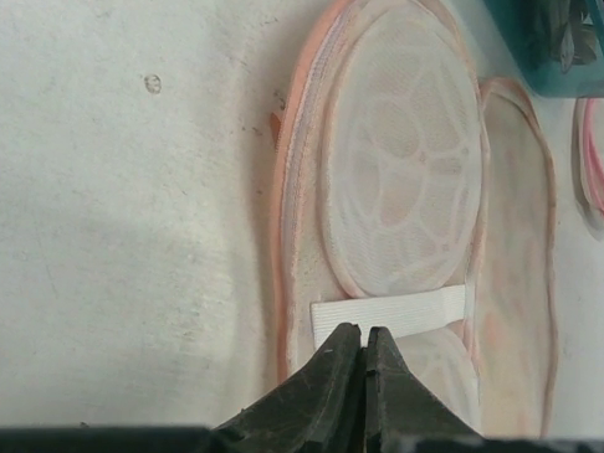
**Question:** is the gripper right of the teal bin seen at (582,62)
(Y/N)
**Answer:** N

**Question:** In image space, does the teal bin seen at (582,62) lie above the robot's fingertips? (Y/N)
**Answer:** Y.

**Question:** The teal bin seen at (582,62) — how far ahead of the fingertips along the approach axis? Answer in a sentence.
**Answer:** Moving straight along its axis, the tool tip reaches the level of the teal bin seen at (582,62) after 305 millimeters.

